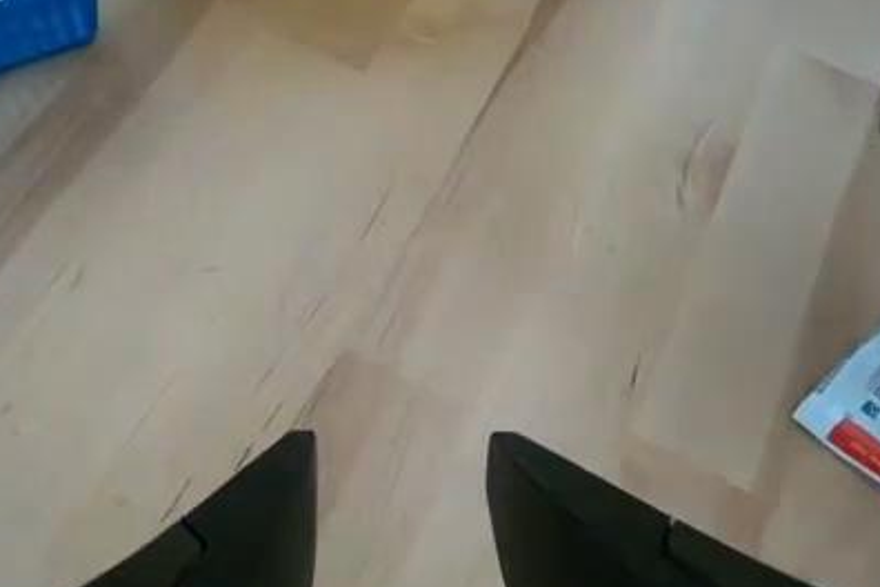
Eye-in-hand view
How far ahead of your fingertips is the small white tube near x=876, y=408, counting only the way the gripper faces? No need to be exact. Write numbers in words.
eleven centimetres

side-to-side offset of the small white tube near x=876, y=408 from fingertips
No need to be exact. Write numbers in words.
right by sixteen centimetres

